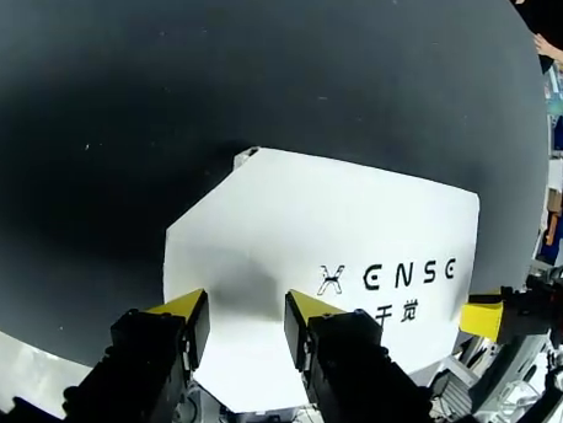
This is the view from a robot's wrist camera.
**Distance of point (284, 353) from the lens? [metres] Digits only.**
0.12

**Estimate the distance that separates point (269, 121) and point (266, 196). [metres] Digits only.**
0.07

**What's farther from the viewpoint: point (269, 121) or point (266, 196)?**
point (269, 121)

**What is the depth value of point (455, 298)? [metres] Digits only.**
0.15

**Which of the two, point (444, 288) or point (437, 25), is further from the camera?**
point (437, 25)

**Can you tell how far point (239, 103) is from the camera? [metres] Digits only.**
0.15

